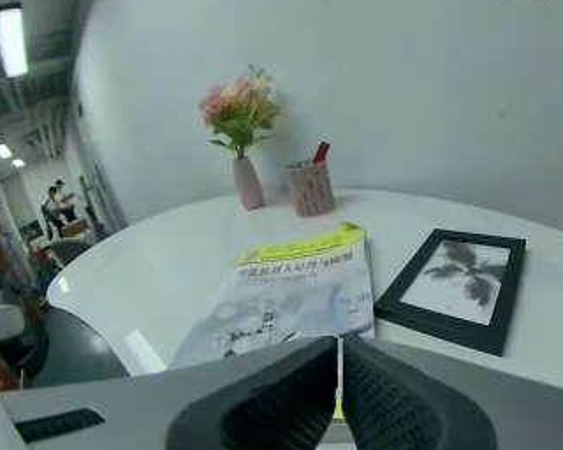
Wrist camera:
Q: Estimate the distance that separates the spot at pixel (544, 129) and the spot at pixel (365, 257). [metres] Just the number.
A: 0.353
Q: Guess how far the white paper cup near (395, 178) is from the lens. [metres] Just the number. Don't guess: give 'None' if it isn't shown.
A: None
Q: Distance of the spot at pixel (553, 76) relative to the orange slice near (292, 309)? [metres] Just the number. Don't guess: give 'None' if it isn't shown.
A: None
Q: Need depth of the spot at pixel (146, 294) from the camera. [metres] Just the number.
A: 0.411
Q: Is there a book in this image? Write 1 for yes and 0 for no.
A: 1
